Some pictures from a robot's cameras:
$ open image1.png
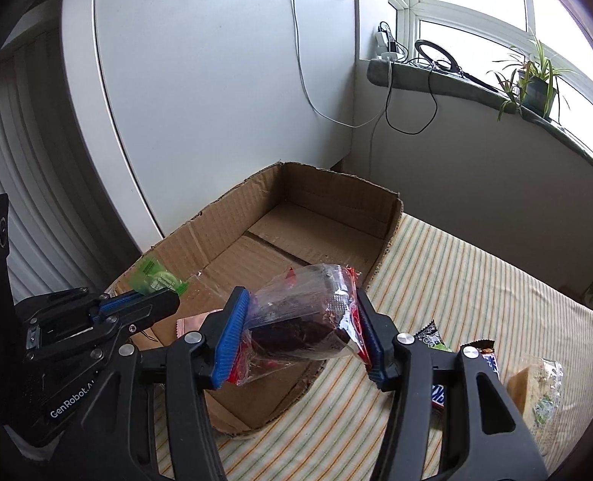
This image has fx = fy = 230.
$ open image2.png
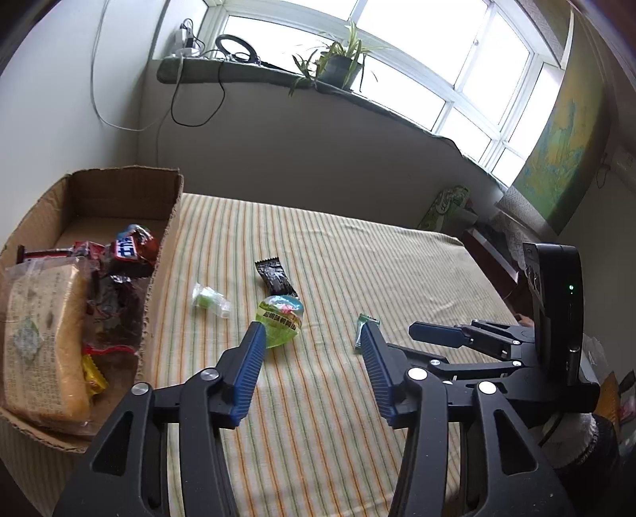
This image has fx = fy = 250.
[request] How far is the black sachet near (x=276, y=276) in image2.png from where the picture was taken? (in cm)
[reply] 23.6
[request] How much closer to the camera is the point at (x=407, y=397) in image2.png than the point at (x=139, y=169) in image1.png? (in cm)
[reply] 15.5
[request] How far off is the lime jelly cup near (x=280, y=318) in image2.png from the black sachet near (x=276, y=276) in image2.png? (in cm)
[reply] 5.4
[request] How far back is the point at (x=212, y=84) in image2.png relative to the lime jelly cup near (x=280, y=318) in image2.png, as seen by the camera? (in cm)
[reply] 27.2
